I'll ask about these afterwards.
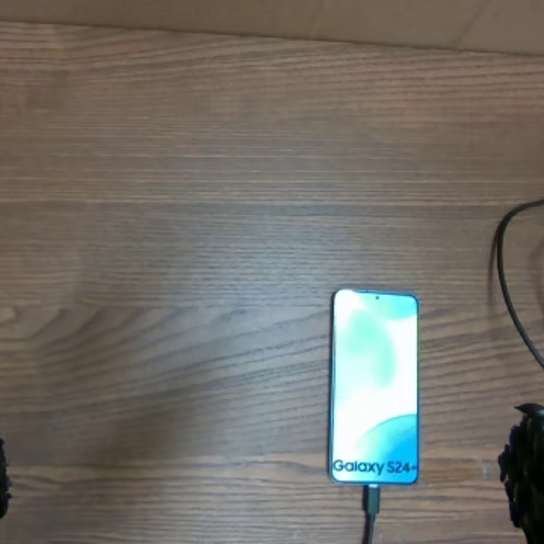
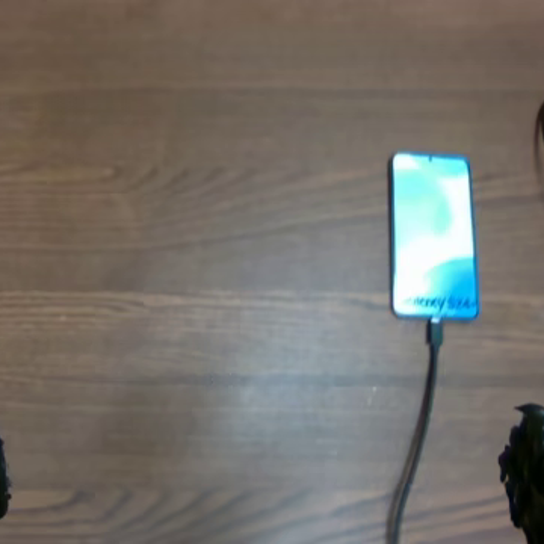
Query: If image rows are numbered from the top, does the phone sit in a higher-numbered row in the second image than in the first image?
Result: No
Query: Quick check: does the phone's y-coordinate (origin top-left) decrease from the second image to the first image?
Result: No
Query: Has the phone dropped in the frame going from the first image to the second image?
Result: No
